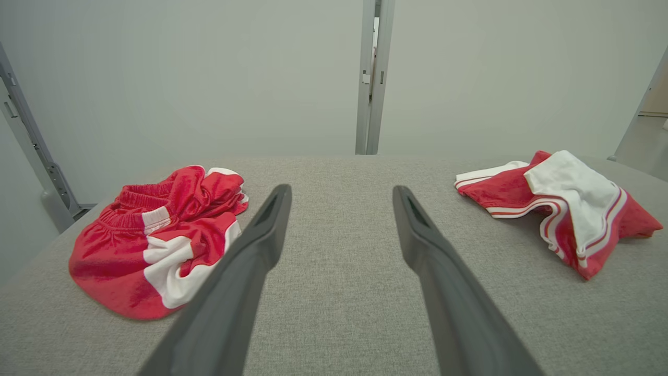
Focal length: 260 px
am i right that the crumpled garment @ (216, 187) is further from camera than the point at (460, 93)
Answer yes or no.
no
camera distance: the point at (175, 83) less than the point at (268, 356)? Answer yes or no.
no
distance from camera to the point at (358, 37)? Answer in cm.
around 69.0 cm
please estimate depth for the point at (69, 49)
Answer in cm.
around 63.6 cm
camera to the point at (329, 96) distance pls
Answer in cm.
around 75.7 cm
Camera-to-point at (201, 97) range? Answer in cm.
around 72.8 cm
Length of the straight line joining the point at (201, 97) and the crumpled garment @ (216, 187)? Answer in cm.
around 53.0 cm
